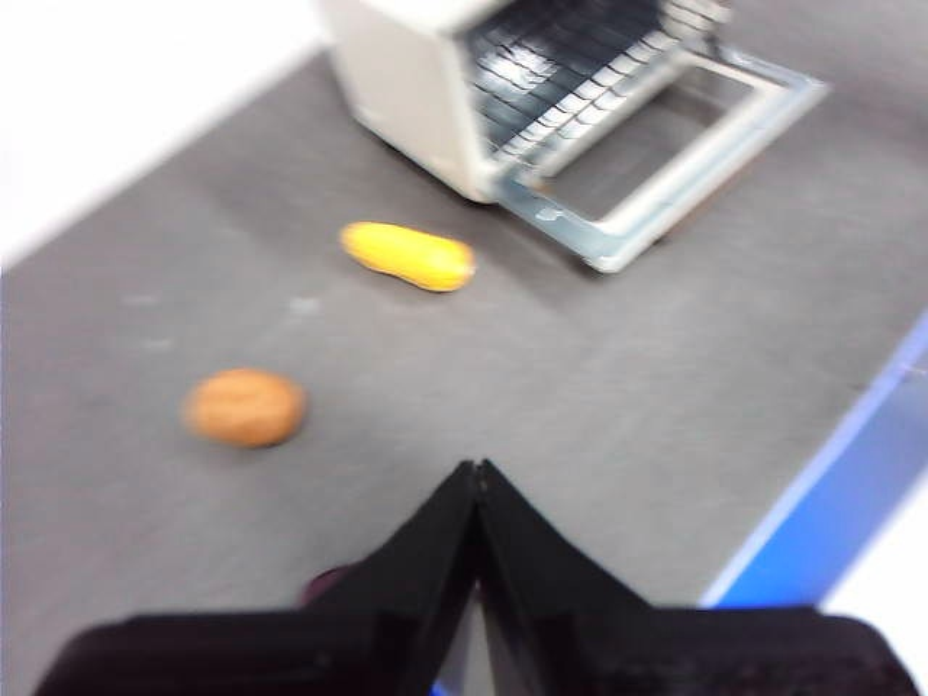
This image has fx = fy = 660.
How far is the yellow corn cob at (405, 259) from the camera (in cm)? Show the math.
Physical size ≈ 4.5 cm
Endpoints: (401, 277), (413, 230)
Size in pixels = √((413 − 401)² + (277 − 230)²) = 49 px
Distance from the camera = focal length × physical size ÷ size in pixels = 660 × 4.5 ÷ 49 = 60.6 cm
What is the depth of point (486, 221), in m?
0.647
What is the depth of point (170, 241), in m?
0.719
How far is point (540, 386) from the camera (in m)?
0.536
